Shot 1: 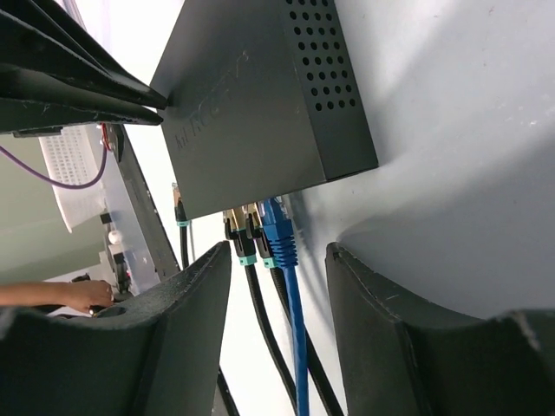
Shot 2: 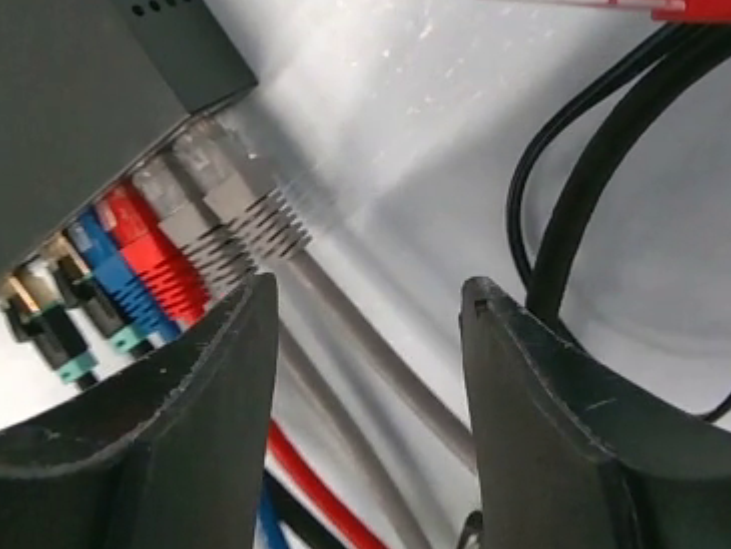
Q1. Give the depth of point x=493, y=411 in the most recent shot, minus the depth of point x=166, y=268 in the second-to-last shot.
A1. -34.2cm

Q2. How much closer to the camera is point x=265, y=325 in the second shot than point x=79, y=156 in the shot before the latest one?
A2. 66.8cm

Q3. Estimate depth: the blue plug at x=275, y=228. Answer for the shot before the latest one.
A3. 15.4cm

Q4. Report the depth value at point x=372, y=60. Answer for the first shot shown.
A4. 10.9cm

